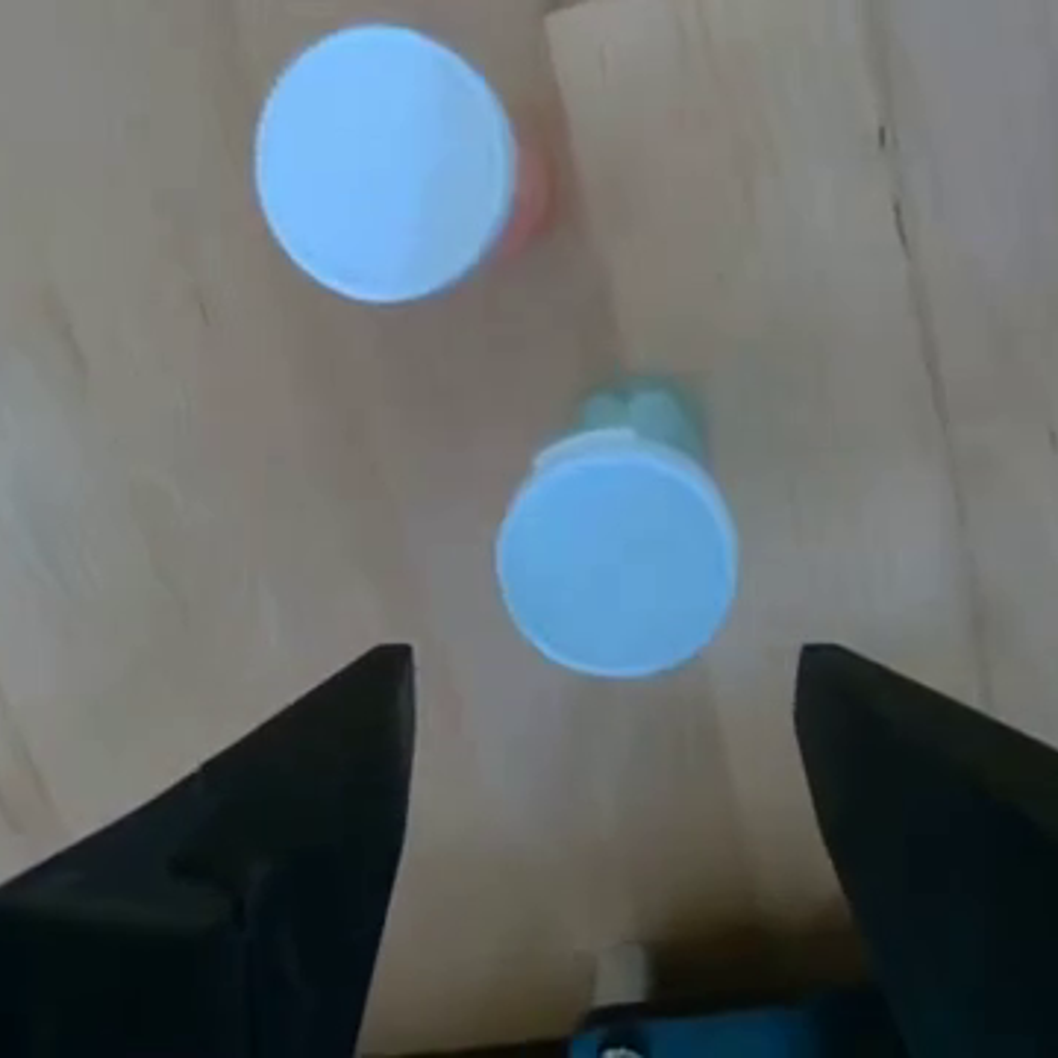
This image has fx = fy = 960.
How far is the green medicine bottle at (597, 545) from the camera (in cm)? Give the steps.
Actual size ~ 2.5 cm
Opposite edges: (500, 583), (722, 497)
Size in the image = sqrt((722 - 500)**2 + (583 - 497)**2) = 238 px
Depth = focal length * actual size / size in the image = 960 * 2.5 / 238 = 10.1 cm
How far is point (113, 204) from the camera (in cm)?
16.1
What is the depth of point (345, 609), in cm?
17.8
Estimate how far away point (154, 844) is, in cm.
6.1
